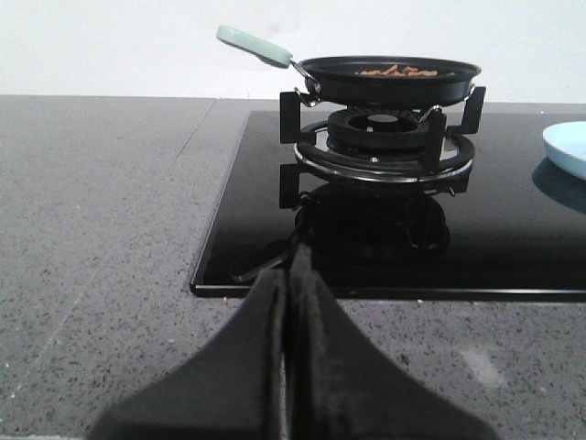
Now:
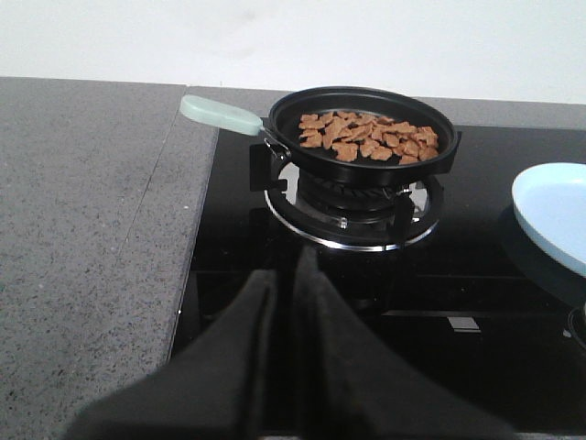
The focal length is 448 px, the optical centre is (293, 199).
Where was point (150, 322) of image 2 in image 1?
[186, 227]
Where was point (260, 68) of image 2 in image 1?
[285, 78]
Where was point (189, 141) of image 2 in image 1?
[220, 127]
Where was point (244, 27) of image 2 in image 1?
[270, 39]
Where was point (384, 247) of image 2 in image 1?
[417, 179]
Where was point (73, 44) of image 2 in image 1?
[114, 62]
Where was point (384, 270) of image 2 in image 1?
[419, 194]
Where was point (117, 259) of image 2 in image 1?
[153, 192]
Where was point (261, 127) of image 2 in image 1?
[291, 59]
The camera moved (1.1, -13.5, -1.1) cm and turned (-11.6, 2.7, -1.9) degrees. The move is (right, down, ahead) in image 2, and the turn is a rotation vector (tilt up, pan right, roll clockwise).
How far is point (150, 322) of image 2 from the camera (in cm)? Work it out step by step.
Same point in image 1: (186, 227)
Lens distortion: small
Without the rotation = (186, 227) rotated by (11.6, -2.7, 1.9) degrees = (163, 132)
Parallax in y = 132 - 322 = -190 px
Pixels from centre = 132 - 199 = -67 px
Depth = (focal length * move down - pixels from centre * move ahead) / parallax = (448 * (-13.5) - (-67) * (-1.1)) / (-190) = (-6048 - 73.7) / (-190) = -6121.7 / (-190) = 32.2 cm
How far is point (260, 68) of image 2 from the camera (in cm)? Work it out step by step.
Same point in image 1: (285, 78)
Lens distortion: small
Without the rotation = (285, 78) rotated by (11.6, -2.7, 1.9) degrees = (268, -27)
Parallax in y = -27 - 68 = -95 px
Pixels from centre = -27 - 199 = -226 px
Depth = (focal length * move down - pixels from centre * move ahead) / parallax = (448 * (-13.5) - (-226) * (-1.1)) / (-95) = (-6048 - 248.6) / (-95) = -6296.6 / (-95) = 66.3 cm
